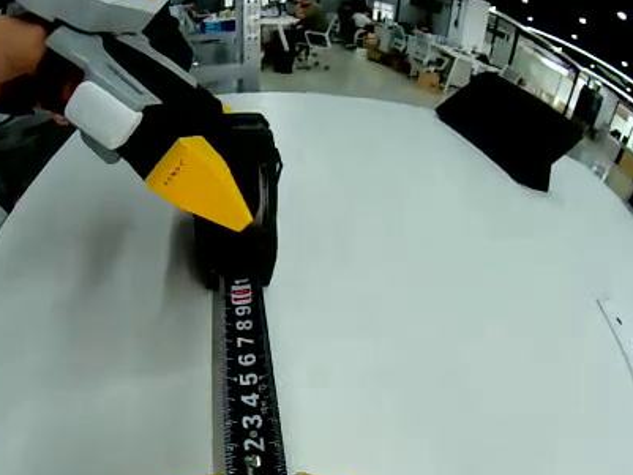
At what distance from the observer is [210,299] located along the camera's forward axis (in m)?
0.185

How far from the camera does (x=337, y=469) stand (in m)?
0.122

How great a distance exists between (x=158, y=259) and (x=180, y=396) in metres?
0.101

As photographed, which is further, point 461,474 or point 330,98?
point 330,98

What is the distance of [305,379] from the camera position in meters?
0.156

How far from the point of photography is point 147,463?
107mm

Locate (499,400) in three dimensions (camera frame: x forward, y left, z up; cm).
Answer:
(15.9, -11.3, -8.6)

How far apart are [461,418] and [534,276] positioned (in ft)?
0.557

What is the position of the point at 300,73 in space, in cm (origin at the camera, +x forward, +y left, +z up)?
(370.8, 10.8, 200.1)

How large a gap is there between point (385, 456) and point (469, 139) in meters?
0.500

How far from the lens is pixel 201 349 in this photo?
15.8 centimetres

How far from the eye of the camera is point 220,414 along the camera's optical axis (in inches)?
5.35

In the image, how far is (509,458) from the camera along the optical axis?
131 mm

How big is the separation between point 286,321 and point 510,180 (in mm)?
390

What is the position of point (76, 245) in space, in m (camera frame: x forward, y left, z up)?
(0.208, 0.180, 0.003)

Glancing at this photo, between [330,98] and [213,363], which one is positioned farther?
[330,98]

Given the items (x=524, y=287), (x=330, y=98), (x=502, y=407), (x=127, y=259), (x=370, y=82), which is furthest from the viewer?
(x=370, y=82)

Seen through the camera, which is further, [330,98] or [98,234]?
[330,98]

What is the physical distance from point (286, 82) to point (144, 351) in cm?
356.8

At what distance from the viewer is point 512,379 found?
17.1cm

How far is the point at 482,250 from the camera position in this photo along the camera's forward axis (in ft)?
0.875

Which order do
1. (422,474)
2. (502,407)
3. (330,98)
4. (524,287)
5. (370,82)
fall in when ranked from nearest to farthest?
(422,474), (502,407), (524,287), (330,98), (370,82)

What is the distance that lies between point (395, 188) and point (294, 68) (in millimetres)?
4144
